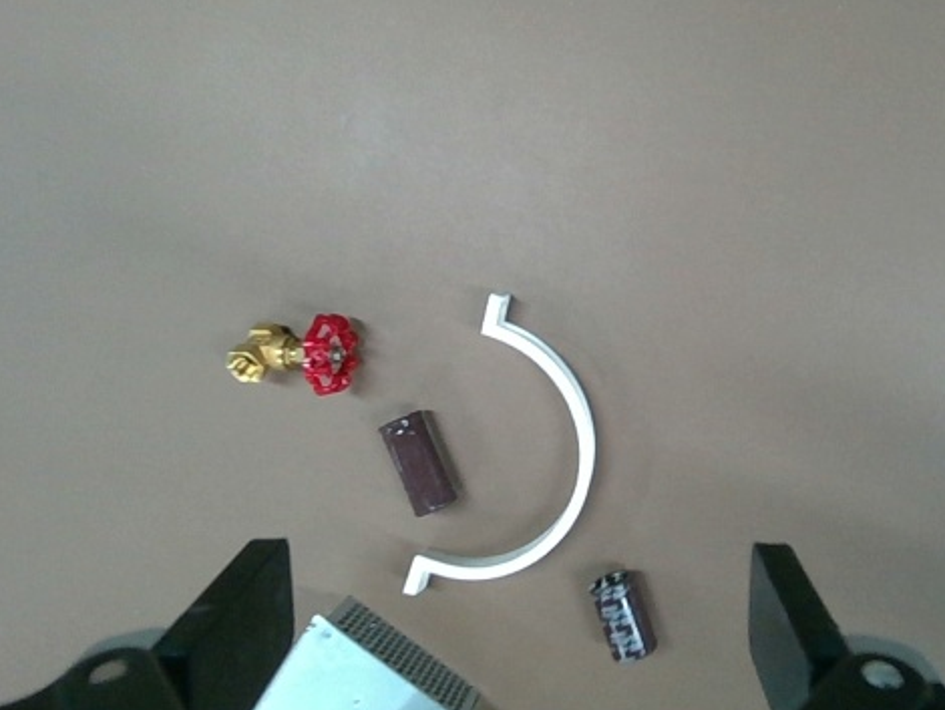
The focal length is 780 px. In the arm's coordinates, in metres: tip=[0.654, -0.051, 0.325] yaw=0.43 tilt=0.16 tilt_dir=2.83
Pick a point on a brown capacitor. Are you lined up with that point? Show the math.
Brown capacitor: at (409, 437)
Spot straight below the gripper: (616, 397)
Gap right in the image ≈ -0.129 m
Gap up in the image ≈ -0.021 m
Image right, in the arm's axes = (cos(yaw), sin(yaw)) = (cos(0.43), sin(0.43)) = (0.909, 0.417)
Image up, in the arm's axes = (-sin(yaw), cos(yaw)) = (-0.417, 0.909)
Move = gap right * image right + gap up * image up = -0.129 * (0.909, 0.417) + (-0.021) * (-0.417, 0.909) = (-0.109, -0.073) m
Goal = tip + move = (0.654, -0.051) + (-0.109, -0.073) = (0.545, -0.124) m
Length of the move = sqrt((-0.109)^2 + (-0.073)^2) = 0.131 m
Lined up (within 0.02 m)? 0.131 >= 0.02, so no
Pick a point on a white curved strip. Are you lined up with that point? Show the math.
White curved strip: at (431, 564)
Spot straight below the gripper: (616, 397)
Gap right in the image ≈ -0.117 m
Gap up in the image ≈ -0.101 m
Image right, in the arm's axes = (cos(yaw), sin(yaw)) = (cos(0.43), sin(0.43)) = (0.909, 0.417)
Image up, in the arm's axes = (-sin(yaw), cos(yaw)) = (-0.417, 0.909)
Move = gap right * image right + gap up * image up = -0.117 * (0.909, 0.417) + (-0.101) * (-0.417, 0.909) = (-0.064, -0.141) m
Goal = tip + move = (0.654, -0.051) + (-0.064, -0.141) = (0.590, -0.192) m
Length of the move = sqrt((-0.064)^2 + (-0.141)^2) = 0.155 m
Lined up (within 0.02 m)? 0.155 >= 0.02, so no
